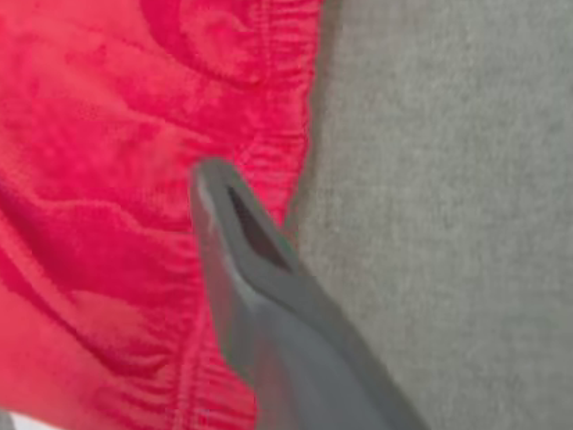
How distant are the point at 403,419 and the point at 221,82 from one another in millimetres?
121

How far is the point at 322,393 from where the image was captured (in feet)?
0.243

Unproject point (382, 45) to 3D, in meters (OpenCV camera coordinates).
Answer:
(0.024, -0.044, 0.186)

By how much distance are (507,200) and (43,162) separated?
4.30 inches

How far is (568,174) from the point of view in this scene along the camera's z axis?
6.60 inches

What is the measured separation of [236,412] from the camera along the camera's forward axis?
155 millimetres

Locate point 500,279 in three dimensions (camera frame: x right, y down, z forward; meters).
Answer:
(0.042, 0.012, 0.163)

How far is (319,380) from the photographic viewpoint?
2.95 inches

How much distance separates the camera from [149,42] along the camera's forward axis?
7.05 inches

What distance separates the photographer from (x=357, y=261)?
6.66 inches

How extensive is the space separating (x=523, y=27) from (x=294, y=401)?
0.135 meters

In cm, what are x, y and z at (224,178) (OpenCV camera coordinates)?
(-0.9, -0.5, 10.2)

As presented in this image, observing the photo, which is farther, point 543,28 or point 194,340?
point 543,28

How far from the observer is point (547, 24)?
0.591 feet

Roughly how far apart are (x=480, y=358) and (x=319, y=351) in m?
0.089

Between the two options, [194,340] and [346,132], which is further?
[346,132]

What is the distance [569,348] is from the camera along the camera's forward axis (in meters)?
0.157

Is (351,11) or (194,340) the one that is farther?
(351,11)

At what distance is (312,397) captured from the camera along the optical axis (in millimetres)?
74

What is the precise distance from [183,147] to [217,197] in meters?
0.071

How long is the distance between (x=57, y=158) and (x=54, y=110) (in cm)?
1.5
